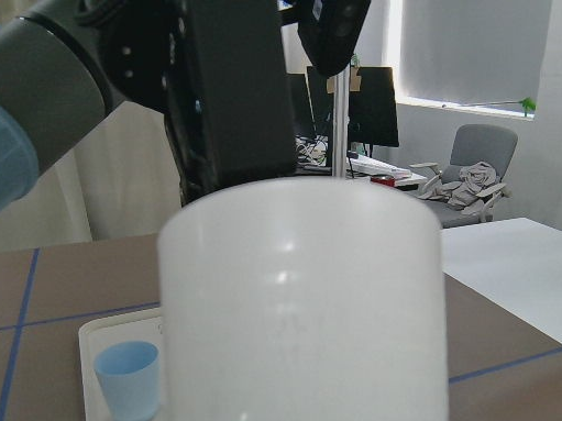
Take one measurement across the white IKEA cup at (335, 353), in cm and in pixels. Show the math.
Actual span: about 7.6 cm
Edge pixels: (168, 361), (444, 349)
Span in pixels = sqrt((444 - 168)^2 + (361 - 349)^2) = 276 px
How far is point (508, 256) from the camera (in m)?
1.411
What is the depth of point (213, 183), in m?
0.176
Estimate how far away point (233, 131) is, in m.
0.168
